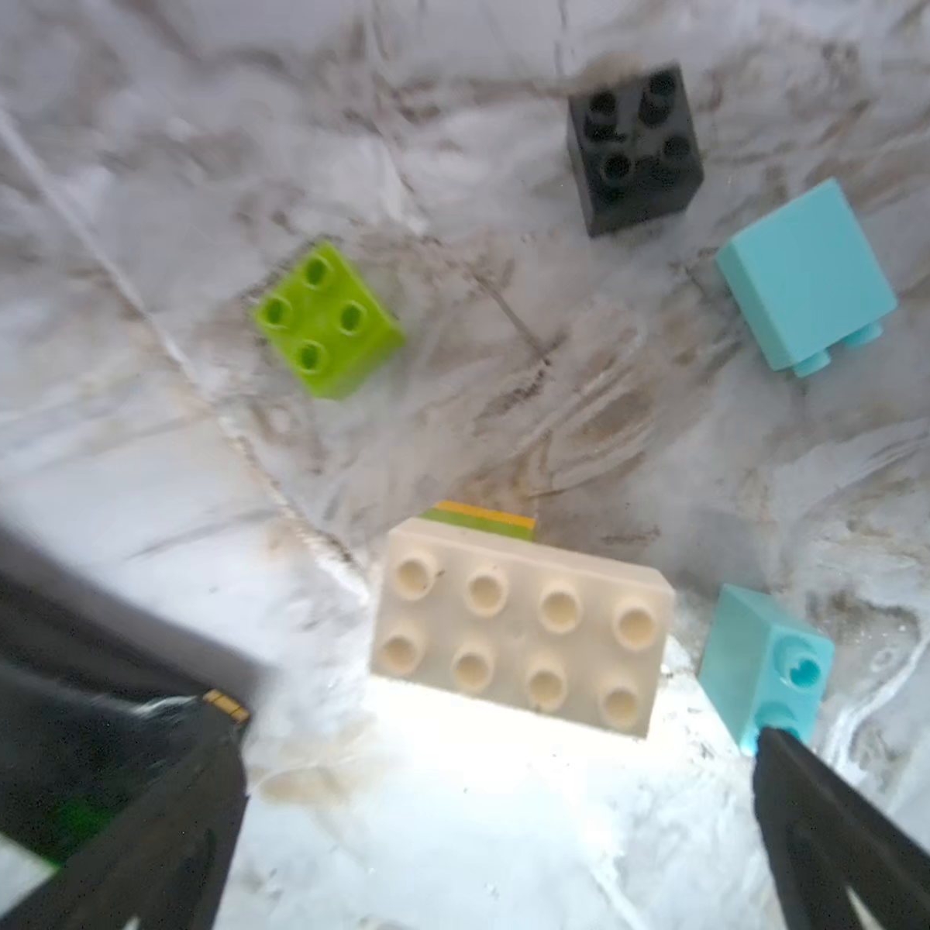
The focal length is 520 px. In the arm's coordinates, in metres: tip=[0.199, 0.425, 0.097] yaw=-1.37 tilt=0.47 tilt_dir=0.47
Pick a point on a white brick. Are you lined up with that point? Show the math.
White brick: pixel (517, 635)
Spot straight below the gripper: (516, 711)
Offset right in the picture ≈ -0.001 m
Offset up in the picture ≈ 0.015 m
Picture right, in the arm's axes = (cos(yaw), sin(yaw)) = (cos(-1.37), sin(-1.37)) = (0.199, -0.980)
Picture up, in the arm's axes = (-sin(yaw), cos(yaw)) = (0.980, 0.199)
Move = offset right × picture right + offset up × picture up = -0.001 × (0.199, -0.980) + 0.015 × (0.980, 0.199) = (0.015, 0.004) m
Target = tip + move = (0.199, 0.425) + (0.015, 0.004) = (0.214, 0.429) m
Distance to move = √(0.015² + 0.004²) = 0.016 m
Lined up (within 0.02 m)? 0.016 < 0.02, so yes
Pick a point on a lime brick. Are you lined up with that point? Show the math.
Lime brick: pixel (329, 318)
Spot straight below the gripper: (516, 711)
Offset right in the picture ≈ -0.060 m
Offset up in the picture ≈ 0.089 m
Picture right, in the arm's axes = (cos(yaw), sin(yaw)) = (cos(-1.37), sin(-1.37)) = (0.199, -0.980)
Picture up, in the arm's axes = (-sin(yaw), cos(yaw)) = (0.980, 0.199)
Move = offset right × picture right + offset up × picture up = -0.060 × (0.199, -0.980) + 0.089 × (0.980, 0.199) = (0.075, 0.077) m
Target = tip + move = (0.199, 0.425) + (0.075, 0.077) = (0.274, 0.502) m
Distance to move = √(0.075² + 0.077²) = 0.107 m
Lined up (within 0.02 m)? 0.107 ≥ 0.02, so no
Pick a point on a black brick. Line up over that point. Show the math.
Black brick: pixel (634, 149)
Spot straight below the gripper: (516, 711)
Offset right in the picture ≈ 0.027 m
Offset up in the picture ≈ 0.131 m
Picture right, in the arm's axes = (cos(yaw), sin(yaw)) = (cos(-1.37), sin(-1.37)) = (0.199, -0.980)
Picture up, in the arm's axes = (-sin(yaw), cos(yaw)) = (0.980, 0.199)
Move = offset right × picture right + offset up × picture up = 0.027 × (0.199, -0.980) + 0.131 × (0.980, 0.199) = (0.134, 0.000) m
Target = tip + move = (0.199, 0.425) + (0.134, 0.000) = (0.333, 0.425) m
Distance to move = √(0.134² + 0.000²) = 0.134 m
Lined up before moving (within 0.02 m)? 0.134 ≥ 0.02, so no
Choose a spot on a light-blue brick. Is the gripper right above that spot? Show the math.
Light-blue brick: pixel (762, 665)
Spot straight below the gripper: (516, 711)
Offset right in the picture ≈ 0.058 m
Offset up in the picture ≈ 0.005 m
Picture right, in the arm's axes = (cos(yaw), sin(yaw)) = (cos(-1.37), sin(-1.37)) = (0.199, -0.980)
Picture up, in the arm's axes = (-sin(yaw), cos(yaw)) = (0.980, 0.199)
Move = offset right × picture right + offset up × picture up = 0.058 × (0.199, -0.980) + 0.005 × (0.980, 0.199) = (0.016, -0.056) m
Target = tip + move = (0.199, 0.425) + (0.016, -0.056) = (0.215, 0.369) m
Distance to move = √(0.016² + (-0.056)²) = 0.058 m
Lined up (within 0.02 m)? 0.058 ≥ 0.02, so no
